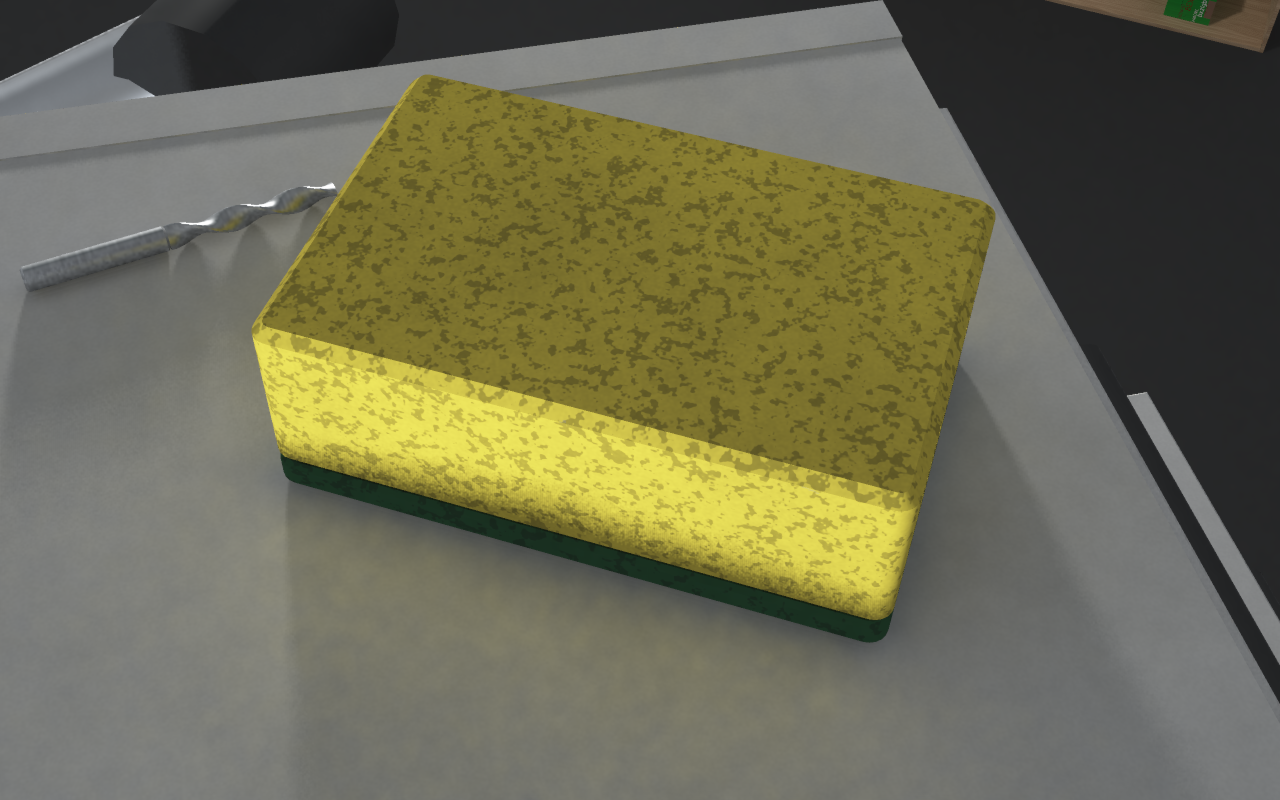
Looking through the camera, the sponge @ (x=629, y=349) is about 0.267 m away.
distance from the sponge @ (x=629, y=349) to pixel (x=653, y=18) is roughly 2.198 m
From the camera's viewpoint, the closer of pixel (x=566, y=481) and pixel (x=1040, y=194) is pixel (x=566, y=481).
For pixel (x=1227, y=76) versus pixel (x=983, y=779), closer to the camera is pixel (x=983, y=779).
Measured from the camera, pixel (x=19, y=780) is 0.259 m away.
